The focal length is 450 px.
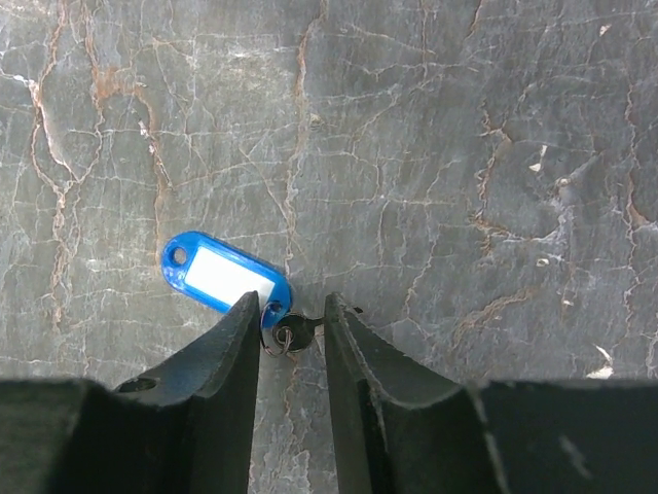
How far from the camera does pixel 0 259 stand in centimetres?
15.8

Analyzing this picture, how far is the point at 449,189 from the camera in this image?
0.498ft

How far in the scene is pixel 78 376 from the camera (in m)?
0.16

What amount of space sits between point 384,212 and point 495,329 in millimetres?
55

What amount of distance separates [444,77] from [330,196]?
0.05 metres

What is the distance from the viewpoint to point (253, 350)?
0.389 ft

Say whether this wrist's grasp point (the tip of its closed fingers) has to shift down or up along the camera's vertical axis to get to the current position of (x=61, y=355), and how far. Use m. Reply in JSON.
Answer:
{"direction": "down", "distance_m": 0.024}

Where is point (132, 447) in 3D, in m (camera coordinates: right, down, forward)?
(-0.019, 0.019, 0.041)

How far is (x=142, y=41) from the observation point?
0.497 ft

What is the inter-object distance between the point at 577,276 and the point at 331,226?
8.3 cm

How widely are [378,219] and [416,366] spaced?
75 millimetres

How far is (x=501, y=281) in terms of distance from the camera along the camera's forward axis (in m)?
0.15

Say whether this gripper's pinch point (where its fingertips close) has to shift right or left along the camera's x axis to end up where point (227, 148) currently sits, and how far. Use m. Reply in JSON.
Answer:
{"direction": "left", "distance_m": 0.022}

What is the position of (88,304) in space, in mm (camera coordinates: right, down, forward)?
(-89, 21, 158)

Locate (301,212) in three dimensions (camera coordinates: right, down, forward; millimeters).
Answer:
(-10, -12, 154)

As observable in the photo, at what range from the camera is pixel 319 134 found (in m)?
0.15

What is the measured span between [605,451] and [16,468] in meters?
0.04

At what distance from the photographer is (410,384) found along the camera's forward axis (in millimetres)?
74

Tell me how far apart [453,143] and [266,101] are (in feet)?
0.21

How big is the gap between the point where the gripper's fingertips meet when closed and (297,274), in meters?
0.01

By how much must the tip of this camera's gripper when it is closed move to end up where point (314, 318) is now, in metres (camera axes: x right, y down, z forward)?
(0.008, 0.008, 0.007)

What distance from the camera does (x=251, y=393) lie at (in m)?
0.12
